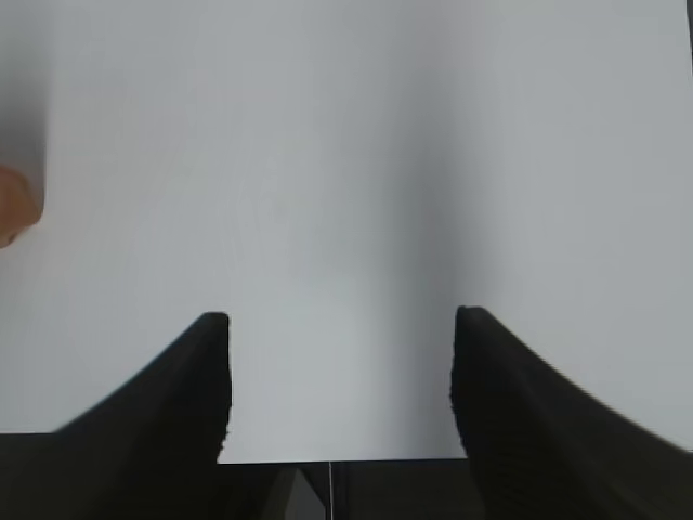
| lateral correction for the bottle | 9 inches left |
| the bottle distance along gripper axis | 10 inches |
